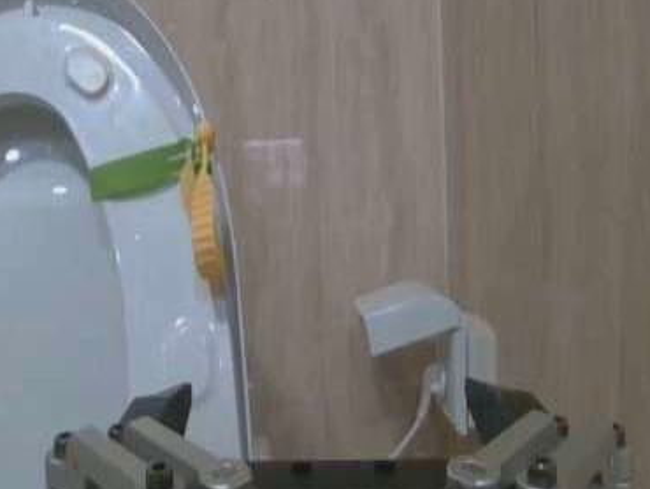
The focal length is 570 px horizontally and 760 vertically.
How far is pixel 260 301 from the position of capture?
2.513 feet

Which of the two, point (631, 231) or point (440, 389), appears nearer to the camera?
point (631, 231)

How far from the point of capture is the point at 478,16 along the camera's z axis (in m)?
0.73

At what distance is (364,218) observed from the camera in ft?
2.57

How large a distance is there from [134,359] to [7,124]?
8.29 inches

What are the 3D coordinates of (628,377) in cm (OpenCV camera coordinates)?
(24.6, 8.1, 46.8)

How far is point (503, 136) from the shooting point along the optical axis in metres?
0.68

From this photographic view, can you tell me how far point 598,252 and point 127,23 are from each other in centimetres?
44.9

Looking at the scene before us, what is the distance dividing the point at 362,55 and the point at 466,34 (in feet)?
0.46

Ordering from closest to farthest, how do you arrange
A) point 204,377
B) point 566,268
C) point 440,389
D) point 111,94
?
1. point 204,377
2. point 111,94
3. point 566,268
4. point 440,389

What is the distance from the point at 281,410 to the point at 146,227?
37.4cm

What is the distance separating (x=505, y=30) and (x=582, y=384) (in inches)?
12.32

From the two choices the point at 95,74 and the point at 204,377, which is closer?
the point at 204,377

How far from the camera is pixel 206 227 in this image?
0.41m

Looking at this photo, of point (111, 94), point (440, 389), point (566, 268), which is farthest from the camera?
point (440, 389)

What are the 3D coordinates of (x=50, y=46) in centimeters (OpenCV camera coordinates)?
(-24.3, -13.1, 48.8)

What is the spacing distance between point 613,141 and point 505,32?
0.22 meters

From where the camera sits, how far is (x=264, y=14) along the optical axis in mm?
775

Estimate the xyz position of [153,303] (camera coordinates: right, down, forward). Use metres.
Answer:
(-0.132, 0.034, 0.431)

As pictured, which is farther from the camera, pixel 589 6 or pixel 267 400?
pixel 267 400

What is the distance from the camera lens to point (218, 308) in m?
0.43

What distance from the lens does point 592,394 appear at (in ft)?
1.70

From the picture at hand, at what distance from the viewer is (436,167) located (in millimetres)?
797
